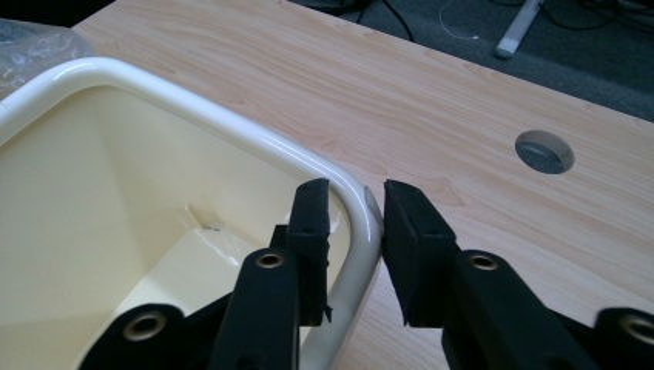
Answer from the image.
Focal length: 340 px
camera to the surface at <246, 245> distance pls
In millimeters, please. About 259 millimeters from the camera.
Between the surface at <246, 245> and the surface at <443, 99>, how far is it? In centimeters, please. Around 23.8 centimeters, point to point.
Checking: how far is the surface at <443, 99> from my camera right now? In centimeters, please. It's roughly 33.8 centimeters from the lens.
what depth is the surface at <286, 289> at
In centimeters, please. The surface at <286, 289> sits about 6.2 centimeters away.
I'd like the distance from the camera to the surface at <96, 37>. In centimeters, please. Roughly 40.9 centimeters from the viewpoint.
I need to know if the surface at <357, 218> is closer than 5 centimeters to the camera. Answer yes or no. No.
